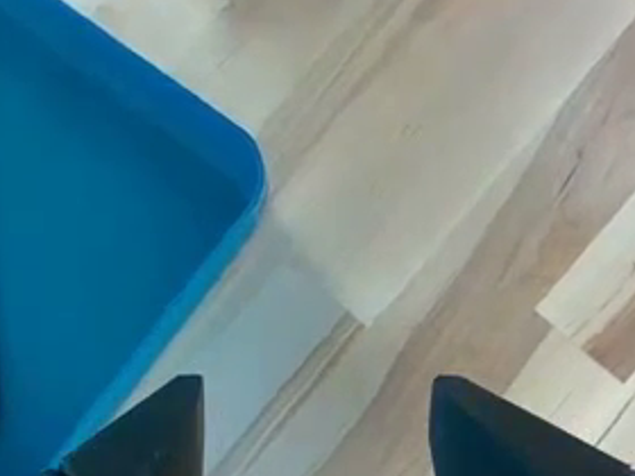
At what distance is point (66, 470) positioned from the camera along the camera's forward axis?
0.234ft

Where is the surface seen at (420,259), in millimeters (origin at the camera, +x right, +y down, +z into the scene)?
(41, 9, 303)

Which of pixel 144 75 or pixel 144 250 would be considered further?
pixel 144 250

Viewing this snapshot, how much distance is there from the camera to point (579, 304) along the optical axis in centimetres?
29.7

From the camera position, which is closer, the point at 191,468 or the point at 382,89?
the point at 191,468

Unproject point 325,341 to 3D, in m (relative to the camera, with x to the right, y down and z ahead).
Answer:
(0.003, 0.043, 0.301)

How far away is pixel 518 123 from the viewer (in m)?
0.31

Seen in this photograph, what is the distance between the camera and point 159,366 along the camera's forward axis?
304 mm

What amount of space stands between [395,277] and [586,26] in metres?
0.13

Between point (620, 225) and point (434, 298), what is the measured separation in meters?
0.08

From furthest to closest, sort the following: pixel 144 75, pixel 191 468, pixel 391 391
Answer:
1. pixel 391 391
2. pixel 144 75
3. pixel 191 468

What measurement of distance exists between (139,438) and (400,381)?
228mm

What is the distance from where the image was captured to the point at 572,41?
1.014 ft

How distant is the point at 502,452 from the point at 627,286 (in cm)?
23.8

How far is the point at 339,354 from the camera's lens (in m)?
0.30

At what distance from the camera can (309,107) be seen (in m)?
0.31

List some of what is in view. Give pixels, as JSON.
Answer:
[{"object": "blue bin", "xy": [191, 141]}]

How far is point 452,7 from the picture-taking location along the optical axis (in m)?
0.31
